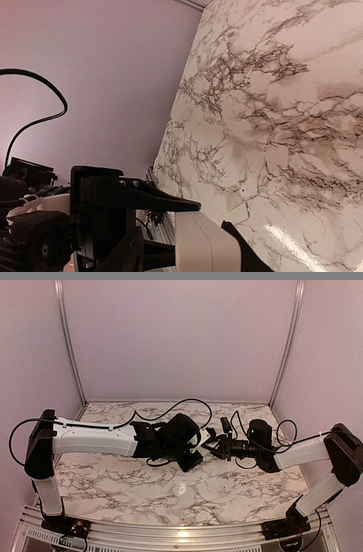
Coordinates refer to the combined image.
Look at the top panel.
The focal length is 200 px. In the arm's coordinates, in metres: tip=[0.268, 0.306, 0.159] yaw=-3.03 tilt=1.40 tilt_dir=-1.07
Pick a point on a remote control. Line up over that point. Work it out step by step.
Remote control: pixel (210, 244)
Spot straight below the gripper: (319, 226)
Gap right in the image ≈ 0.031 m, ignoring height (the point only appears left of the landing spot because of the viewpoint)
Gap up in the image ≈ -0.011 m
Image right, in the arm's axes = (cos(yaw), sin(yaw)) = (cos(-3.03), sin(-3.03)) = (-0.994, -0.111)
Image up, in the arm's axes = (-sin(yaw), cos(yaw)) = (0.111, -0.994)
Move = gap right × image right + gap up × image up = 0.031 × (-0.994, -0.111) + (-0.011) × (0.111, -0.994) = (-0.032, 0.007) m
New position = tip + move = (0.268, 0.306) + (-0.032, 0.007) = (0.236, 0.313) m
Length of the move = √((-0.032)² + 0.007²) = 0.033 m
Lined up before the move (within 0.02 m)? 0.033 ≥ 0.02, so no
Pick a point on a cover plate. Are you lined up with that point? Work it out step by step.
Cover plate: pixel (237, 214)
Spot straight below the gripper: (319, 226)
Gap right in the image ≈ -0.119 m
Gap up in the image ≈ 0.055 m
Image right, in the arm's axes = (cos(yaw), sin(yaw)) = (cos(-3.03), sin(-3.03)) = (-0.994, -0.111)
Image up, in the arm's axes = (-sin(yaw), cos(yaw)) = (0.111, -0.994)
Move = gap right × image right + gap up × image up = -0.119 × (-0.994, -0.111) + 0.055 × (0.111, -0.994) = (0.124, -0.041) m
New position = tip + move = (0.268, 0.306) + (0.124, -0.041) = (0.392, 0.265) m
Length of the move = √(0.124² + (-0.041)²) = 0.131 m
Lined up (within 0.02 m)? 0.131 ≥ 0.02, so no
